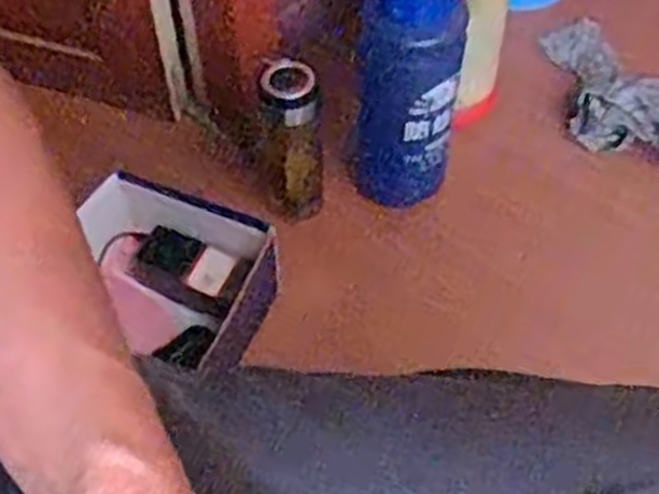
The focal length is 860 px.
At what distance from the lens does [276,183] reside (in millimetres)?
1017

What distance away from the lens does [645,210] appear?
0.995m

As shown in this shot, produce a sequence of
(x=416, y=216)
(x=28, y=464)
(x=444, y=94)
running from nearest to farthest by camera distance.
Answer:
(x=28, y=464)
(x=444, y=94)
(x=416, y=216)

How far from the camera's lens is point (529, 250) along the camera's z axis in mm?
984

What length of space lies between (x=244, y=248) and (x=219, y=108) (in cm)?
21.0

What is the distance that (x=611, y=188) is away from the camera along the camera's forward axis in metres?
1.003

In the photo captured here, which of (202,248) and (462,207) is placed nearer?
(202,248)

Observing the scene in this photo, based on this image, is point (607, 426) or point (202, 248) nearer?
point (607, 426)

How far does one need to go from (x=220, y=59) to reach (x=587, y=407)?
70.0 cm

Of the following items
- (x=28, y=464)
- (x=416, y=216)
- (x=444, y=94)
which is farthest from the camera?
(x=416, y=216)

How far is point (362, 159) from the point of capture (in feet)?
3.107

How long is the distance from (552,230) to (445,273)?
131mm

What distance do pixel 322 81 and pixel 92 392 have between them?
2.109ft

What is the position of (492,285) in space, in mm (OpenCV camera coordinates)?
(184, 44, 983)

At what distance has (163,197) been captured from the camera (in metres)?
0.871

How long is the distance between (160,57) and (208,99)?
70 mm

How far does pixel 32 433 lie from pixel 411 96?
61.9cm

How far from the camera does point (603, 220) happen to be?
995mm

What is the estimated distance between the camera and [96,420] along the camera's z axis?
11.91 inches

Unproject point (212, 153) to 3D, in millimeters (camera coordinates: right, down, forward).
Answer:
(-140, -112, 1036)

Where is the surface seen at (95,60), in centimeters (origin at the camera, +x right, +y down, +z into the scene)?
(-27.5, -21.8, 101.3)

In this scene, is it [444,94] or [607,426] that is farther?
[444,94]

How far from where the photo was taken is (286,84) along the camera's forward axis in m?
0.860
